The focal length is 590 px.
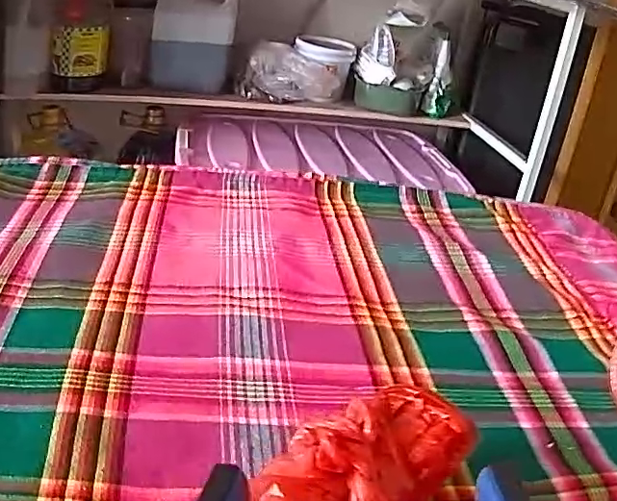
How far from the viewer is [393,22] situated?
1042mm

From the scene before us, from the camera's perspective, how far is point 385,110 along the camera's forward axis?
3.930 feet

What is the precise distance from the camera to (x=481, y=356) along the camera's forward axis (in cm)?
30.4

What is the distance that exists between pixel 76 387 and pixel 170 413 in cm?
4.5

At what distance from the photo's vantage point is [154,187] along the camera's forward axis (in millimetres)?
430

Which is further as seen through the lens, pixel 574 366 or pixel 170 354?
pixel 574 366

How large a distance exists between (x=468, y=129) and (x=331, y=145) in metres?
0.341

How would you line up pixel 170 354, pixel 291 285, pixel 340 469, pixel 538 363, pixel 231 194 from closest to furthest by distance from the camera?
pixel 340 469, pixel 170 354, pixel 538 363, pixel 291 285, pixel 231 194

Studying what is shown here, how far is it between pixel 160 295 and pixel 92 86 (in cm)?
91.5

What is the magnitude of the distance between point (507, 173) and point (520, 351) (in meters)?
0.889

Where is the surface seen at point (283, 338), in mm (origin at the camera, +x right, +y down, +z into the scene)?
(-13, 44, 292)

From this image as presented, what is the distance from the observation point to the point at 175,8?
3.401ft

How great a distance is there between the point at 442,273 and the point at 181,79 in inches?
34.78

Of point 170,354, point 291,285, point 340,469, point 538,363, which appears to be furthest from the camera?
point 291,285

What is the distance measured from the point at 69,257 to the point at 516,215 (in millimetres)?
346

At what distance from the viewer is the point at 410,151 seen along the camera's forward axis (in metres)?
1.200

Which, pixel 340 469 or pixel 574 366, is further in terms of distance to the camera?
pixel 574 366

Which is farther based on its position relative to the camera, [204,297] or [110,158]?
[110,158]

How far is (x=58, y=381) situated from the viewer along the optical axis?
0.790 feet

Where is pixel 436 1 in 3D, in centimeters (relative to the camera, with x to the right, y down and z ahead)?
(23.6, -48.8, 105.7)

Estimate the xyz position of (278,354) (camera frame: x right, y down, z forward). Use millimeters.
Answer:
(-15, 50, 282)

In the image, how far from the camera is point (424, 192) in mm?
476

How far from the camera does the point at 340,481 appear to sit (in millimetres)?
166
